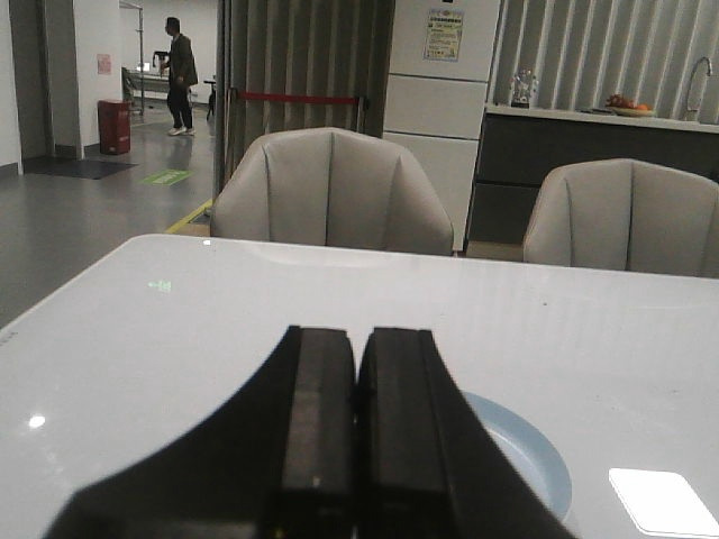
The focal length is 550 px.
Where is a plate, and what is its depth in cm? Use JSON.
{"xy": [528, 455], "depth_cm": 44.4}
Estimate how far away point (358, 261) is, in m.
0.89
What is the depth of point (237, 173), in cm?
114.9
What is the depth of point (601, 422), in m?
0.50
